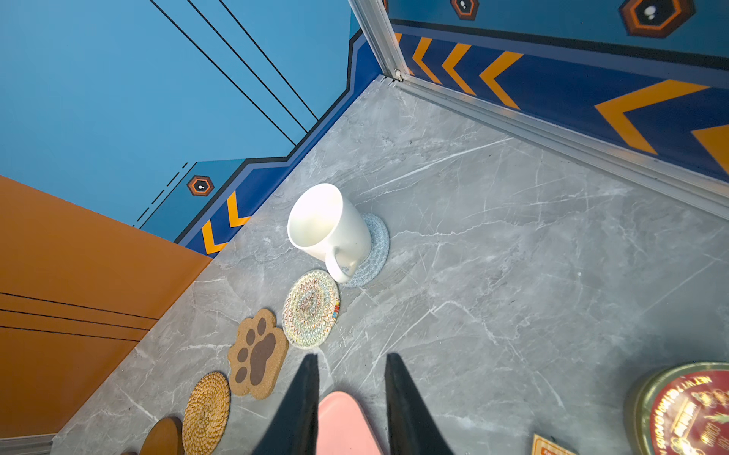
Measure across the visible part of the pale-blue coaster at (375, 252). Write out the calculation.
True span ≈ 9.7 cm
Opposite edges: (362, 285), (379, 217)
Span in the image = √((379 − 362)² + (285 − 217)²) = 70 px
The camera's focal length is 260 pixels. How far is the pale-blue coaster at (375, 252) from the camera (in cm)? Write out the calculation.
Distance = focal length × true span ÷ span in the image = 260 × 9.7 ÷ 70 = 36.0 cm
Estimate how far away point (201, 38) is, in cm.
40.4
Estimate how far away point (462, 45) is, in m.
0.392
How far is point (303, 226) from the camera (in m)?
0.334
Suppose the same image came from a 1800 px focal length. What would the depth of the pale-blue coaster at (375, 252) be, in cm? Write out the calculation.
Distance = focal length × true span ÷ span in the image = 1800 × 9.7 ÷ 70 = 249.4 cm
